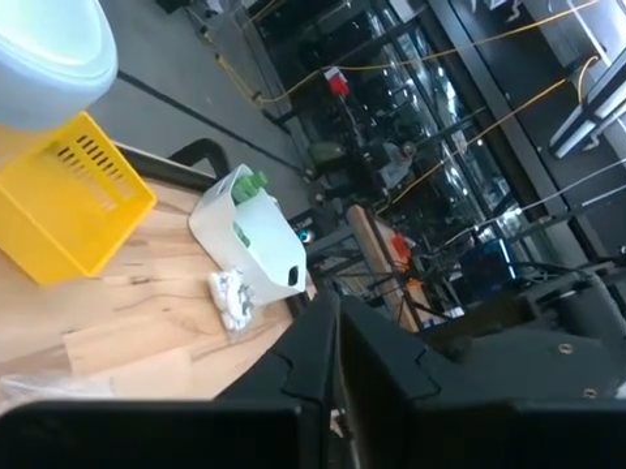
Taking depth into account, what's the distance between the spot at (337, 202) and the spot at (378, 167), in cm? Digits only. 57.3
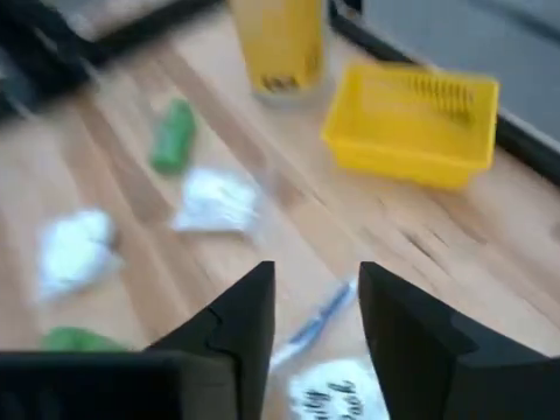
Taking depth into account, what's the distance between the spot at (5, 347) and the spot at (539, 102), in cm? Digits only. 173.1
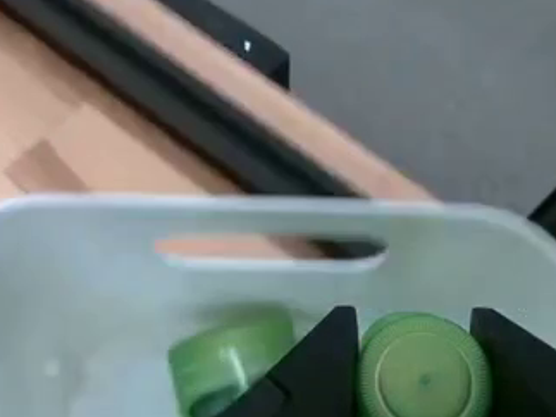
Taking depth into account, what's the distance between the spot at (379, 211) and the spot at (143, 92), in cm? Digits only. 13.0
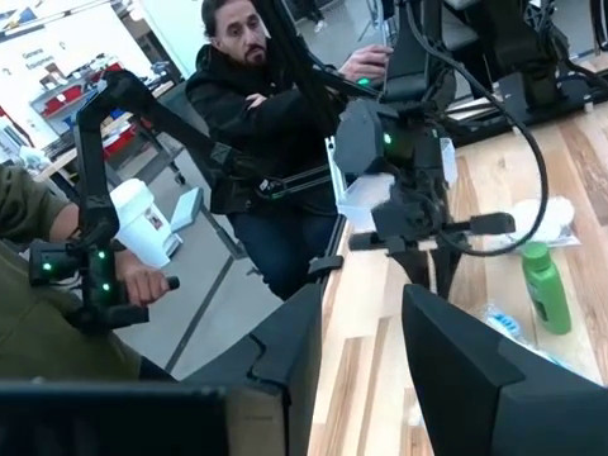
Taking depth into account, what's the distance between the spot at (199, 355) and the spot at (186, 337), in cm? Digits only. 22.1
